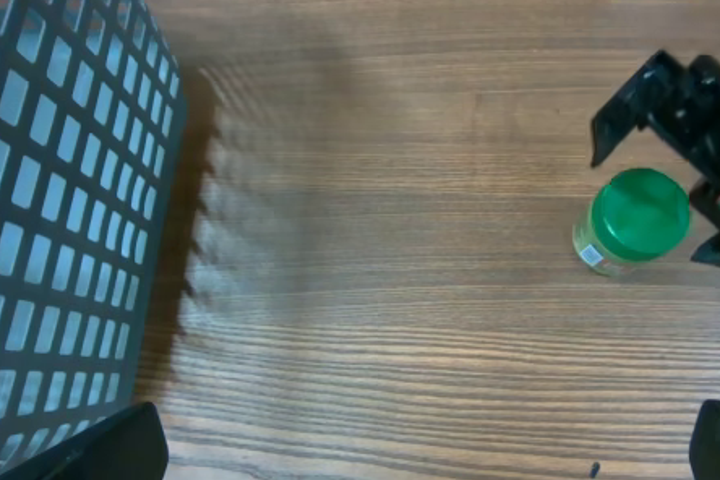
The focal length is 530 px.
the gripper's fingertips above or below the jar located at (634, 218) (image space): below
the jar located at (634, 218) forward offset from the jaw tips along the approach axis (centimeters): 27.5
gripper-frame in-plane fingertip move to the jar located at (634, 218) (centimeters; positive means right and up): 14.5, -7.6
